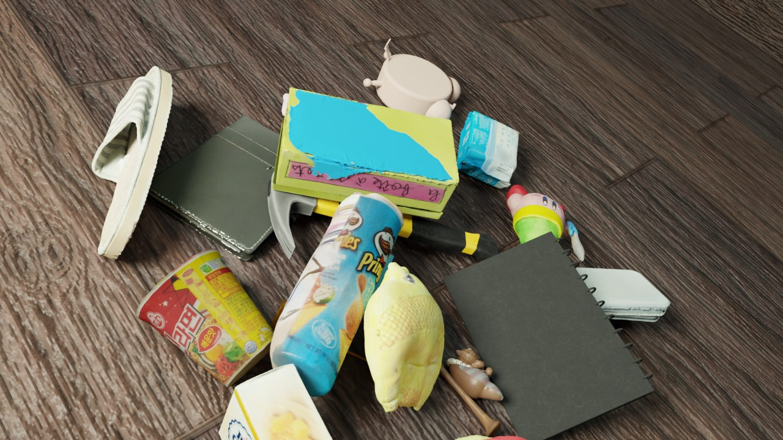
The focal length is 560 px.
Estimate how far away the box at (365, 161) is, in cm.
71.2
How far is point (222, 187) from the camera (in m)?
0.722
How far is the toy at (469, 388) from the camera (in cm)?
64.5
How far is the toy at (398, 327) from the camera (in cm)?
59.2
